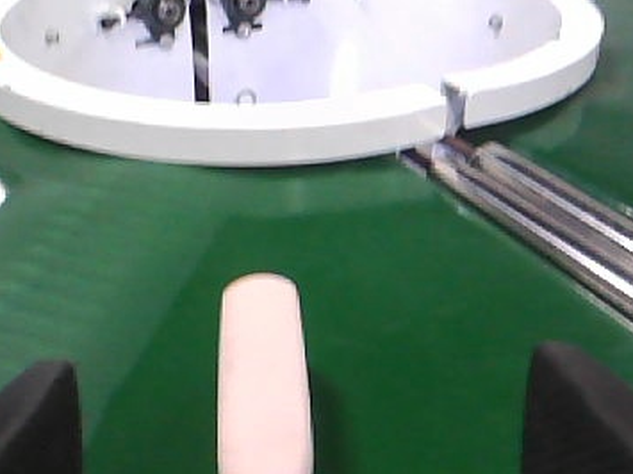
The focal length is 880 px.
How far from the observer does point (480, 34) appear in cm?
107.2

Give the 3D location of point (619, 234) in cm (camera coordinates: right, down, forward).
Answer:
(20.4, -0.2, 60.3)

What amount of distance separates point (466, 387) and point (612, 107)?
0.424 meters

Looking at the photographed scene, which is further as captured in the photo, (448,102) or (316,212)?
(448,102)

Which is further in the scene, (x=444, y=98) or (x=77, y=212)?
(x=444, y=98)

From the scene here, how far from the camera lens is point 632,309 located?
528 millimetres

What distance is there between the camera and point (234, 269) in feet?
1.816

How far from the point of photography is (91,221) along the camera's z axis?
597 mm

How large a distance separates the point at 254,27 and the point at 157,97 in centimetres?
16.2

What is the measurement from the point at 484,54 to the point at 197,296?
0.656m

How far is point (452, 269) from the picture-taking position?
0.560m

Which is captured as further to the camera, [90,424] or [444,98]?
[444,98]

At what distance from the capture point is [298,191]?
2.102ft

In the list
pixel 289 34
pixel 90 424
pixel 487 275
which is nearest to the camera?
pixel 90 424

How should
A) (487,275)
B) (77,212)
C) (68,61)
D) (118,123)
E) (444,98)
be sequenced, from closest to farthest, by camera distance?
(487,275) → (77,212) → (118,123) → (444,98) → (68,61)

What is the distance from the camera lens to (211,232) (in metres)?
0.589

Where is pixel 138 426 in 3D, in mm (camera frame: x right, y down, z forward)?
(-87, 93, 436)

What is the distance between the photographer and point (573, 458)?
10.5 centimetres

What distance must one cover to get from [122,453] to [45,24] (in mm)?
661

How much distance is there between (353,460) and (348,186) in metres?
0.268

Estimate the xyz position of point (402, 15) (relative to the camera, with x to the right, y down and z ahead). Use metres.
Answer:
(0.111, -0.288, 1.135)

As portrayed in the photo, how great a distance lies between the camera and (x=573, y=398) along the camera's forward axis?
105 millimetres

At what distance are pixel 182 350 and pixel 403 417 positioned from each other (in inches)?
4.98
